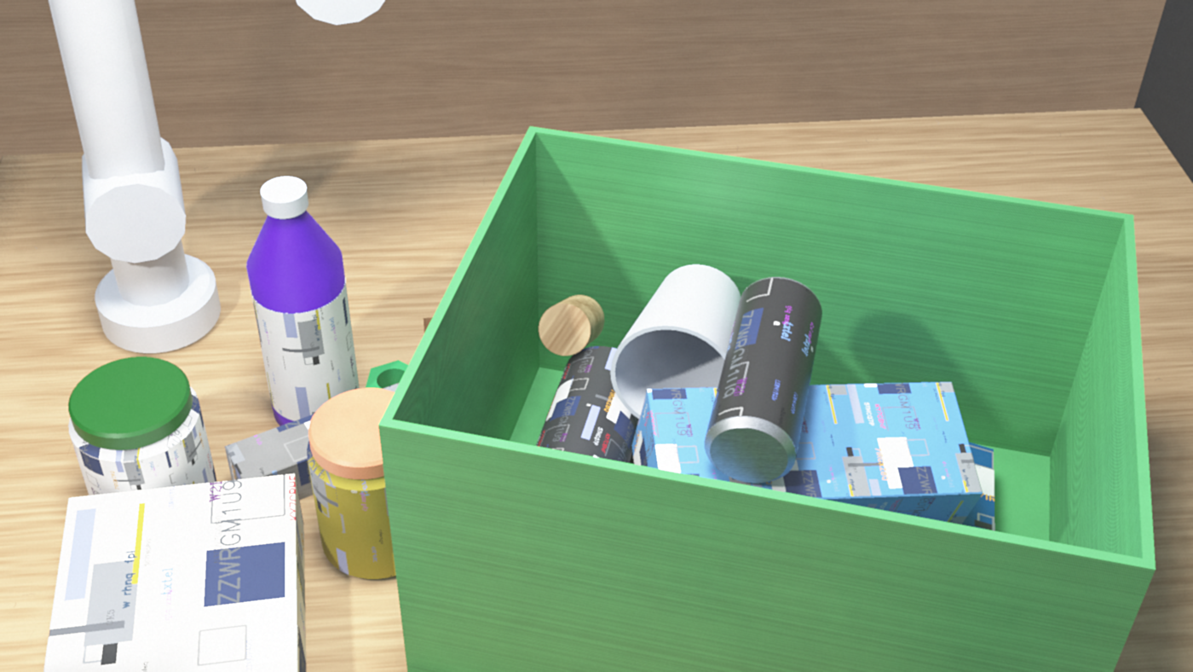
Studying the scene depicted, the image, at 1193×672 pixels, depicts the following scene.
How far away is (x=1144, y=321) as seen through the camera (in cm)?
118.9

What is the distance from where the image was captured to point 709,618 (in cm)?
81.2

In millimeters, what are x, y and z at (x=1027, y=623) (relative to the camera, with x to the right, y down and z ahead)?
(224, 149, 753)

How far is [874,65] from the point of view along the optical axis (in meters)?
2.765

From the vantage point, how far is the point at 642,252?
3.394 ft

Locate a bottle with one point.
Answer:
[300, 305]

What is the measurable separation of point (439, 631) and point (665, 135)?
0.647 m

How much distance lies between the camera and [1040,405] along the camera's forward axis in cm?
103.8

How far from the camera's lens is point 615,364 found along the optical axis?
92.8cm

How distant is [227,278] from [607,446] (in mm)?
450

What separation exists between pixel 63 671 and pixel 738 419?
423 millimetres

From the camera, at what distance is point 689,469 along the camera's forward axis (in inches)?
33.49

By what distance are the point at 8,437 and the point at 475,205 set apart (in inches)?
17.37

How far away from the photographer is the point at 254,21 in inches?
112.50

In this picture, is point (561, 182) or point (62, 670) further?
point (561, 182)

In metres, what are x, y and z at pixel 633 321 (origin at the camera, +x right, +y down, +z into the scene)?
(0.028, -0.011, 1.078)

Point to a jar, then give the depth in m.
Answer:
(139, 428), 0.939 m

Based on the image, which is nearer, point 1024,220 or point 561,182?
point 1024,220

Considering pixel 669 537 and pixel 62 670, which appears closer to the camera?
pixel 669 537
